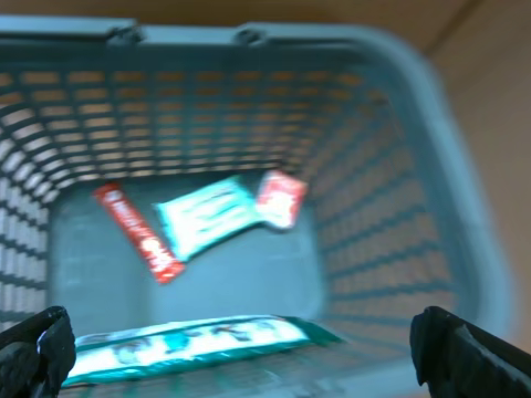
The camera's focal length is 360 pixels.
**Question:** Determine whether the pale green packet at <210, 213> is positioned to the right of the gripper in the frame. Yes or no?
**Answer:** no

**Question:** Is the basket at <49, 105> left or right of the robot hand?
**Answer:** left

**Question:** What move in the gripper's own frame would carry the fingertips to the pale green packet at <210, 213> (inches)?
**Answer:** left 2.0 inches, down 6.2 inches and forward 13.9 inches

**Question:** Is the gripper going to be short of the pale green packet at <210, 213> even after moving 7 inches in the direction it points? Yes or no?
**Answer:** yes

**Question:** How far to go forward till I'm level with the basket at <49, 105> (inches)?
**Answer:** approx. 10.4 inches

